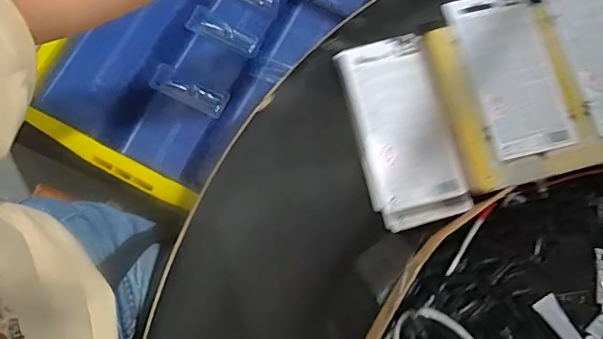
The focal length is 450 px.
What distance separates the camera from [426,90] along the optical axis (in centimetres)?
45.0

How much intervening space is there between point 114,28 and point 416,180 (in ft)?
1.549

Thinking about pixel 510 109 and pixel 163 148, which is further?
pixel 163 148

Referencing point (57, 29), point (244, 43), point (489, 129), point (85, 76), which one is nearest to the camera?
point (57, 29)

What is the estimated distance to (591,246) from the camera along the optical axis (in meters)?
0.453

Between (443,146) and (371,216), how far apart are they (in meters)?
0.097

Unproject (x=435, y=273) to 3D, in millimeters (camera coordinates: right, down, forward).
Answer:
(125, 97, 429)

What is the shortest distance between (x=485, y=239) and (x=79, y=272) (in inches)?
14.48

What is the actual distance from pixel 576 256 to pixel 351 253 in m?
0.219

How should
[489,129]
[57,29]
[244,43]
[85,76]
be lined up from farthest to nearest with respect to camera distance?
[244,43]
[85,76]
[489,129]
[57,29]

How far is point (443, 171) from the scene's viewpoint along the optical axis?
43.7 cm

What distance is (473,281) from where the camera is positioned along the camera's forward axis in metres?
0.430

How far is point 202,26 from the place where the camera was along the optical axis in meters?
0.701

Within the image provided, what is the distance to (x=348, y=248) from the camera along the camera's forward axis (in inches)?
17.59

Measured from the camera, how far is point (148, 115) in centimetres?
66.5

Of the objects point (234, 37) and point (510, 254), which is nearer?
point (510, 254)

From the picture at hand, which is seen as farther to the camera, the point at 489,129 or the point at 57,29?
the point at 489,129

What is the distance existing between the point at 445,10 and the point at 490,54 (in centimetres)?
6.3

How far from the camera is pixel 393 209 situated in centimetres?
42.9

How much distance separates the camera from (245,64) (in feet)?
2.283

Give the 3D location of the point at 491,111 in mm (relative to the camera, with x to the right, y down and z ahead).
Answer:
(178, -55, 430)

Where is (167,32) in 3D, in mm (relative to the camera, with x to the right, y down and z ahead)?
(-202, -206, 675)

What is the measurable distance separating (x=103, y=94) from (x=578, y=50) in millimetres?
585
